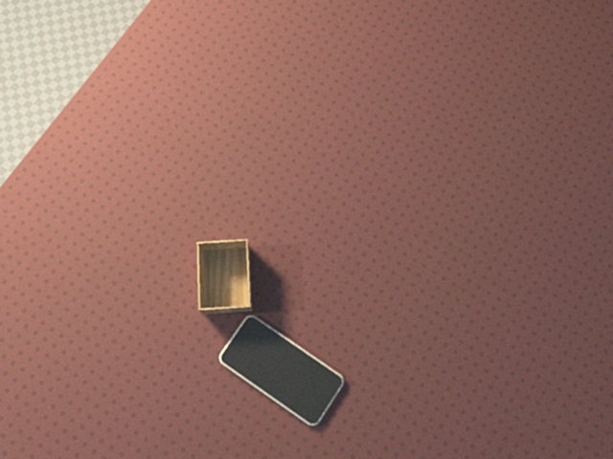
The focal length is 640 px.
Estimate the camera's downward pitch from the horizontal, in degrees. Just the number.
76

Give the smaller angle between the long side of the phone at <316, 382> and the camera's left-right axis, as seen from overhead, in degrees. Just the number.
34

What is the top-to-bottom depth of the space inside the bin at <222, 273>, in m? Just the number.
0.042

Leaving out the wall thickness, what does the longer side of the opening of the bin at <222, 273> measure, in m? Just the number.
0.083

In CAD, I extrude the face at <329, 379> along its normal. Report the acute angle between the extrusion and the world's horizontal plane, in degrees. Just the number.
90

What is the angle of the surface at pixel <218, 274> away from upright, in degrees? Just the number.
90

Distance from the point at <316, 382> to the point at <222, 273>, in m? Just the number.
0.186

